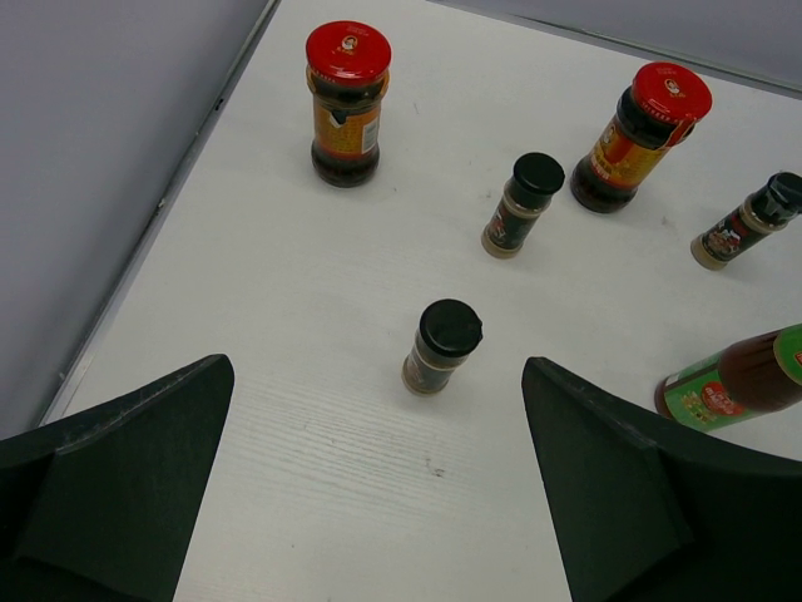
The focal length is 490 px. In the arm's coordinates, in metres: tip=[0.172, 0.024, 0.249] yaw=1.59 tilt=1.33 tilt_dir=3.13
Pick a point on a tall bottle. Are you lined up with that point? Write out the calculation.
Tall bottle: at (749, 379)
Going straight down, the gripper lands at: (351, 472)
Offset right in the picture: about 0.264 m
Offset up in the picture: about 0.050 m
Picture right, in the arm's axes = (cos(yaw), sin(yaw)) = (cos(1.59), sin(1.59)) = (-0.019, 1.000)
Picture up, in the arm's axes = (-sin(yaw), cos(yaw)) = (-1.000, -0.019)
Move = offset right * picture right + offset up * picture up = 0.264 * (-0.019, 1.000) + 0.050 * (-1.000, -0.019) = (-0.055, 0.263) m
Goal = tip + move = (0.172, 0.024) + (-0.055, 0.263) = (0.117, 0.287) m
Distance to move = sqrt((-0.055)^2 + 0.263^2) = 0.269 m
Lined up (within 0.02 m)? 0.269 >= 0.02, so no
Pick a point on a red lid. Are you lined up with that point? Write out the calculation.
Red lid: at (348, 53)
Going straight down, the gripper lands at: (351, 472)
Offset right in the picture: about -0.019 m
Offset up in the picture: about 0.286 m
Picture right, in the arm's axes = (cos(yaw), sin(yaw)) = (cos(1.59), sin(1.59)) = (-0.019, 1.000)
Picture up, in the arm's axes = (-sin(yaw), cos(yaw)) = (-1.000, -0.019)
Move = offset right * picture right + offset up * picture up = -0.019 * (-0.019, 1.000) + 0.286 * (-1.000, -0.019) = (-0.286, -0.024) m
Goal = tip + move = (0.172, 0.024) + (-0.286, -0.024) = (-0.114, 0.000) m
Distance to move = sqrt((-0.286)^2 + (-0.024)^2) = 0.287 m
Lined up (within 0.02 m)? 0.287 >= 0.02, so no
